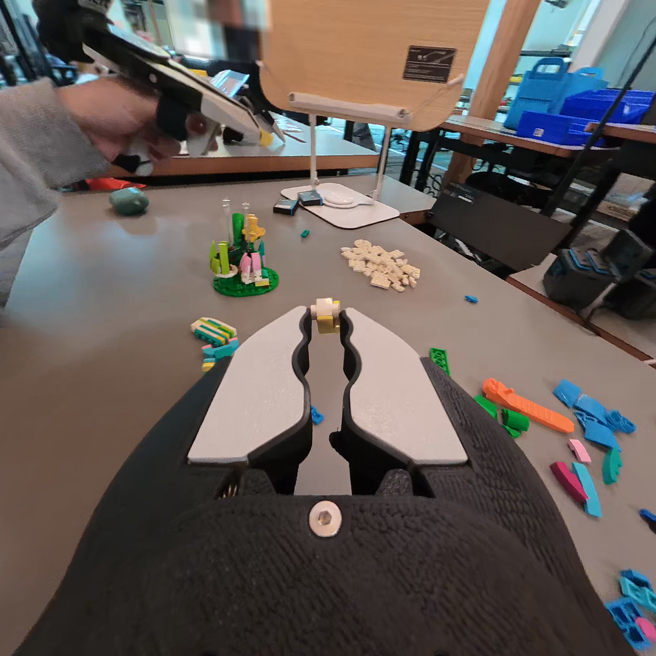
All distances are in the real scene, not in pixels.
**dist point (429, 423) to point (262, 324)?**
24.4 cm

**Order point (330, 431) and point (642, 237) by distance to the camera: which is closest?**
Point (330, 431)

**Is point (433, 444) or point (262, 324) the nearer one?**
Point (433, 444)

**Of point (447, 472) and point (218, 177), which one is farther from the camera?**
Point (218, 177)

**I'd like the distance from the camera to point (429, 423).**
7.2 cm

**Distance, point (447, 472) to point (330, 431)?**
16.2 cm

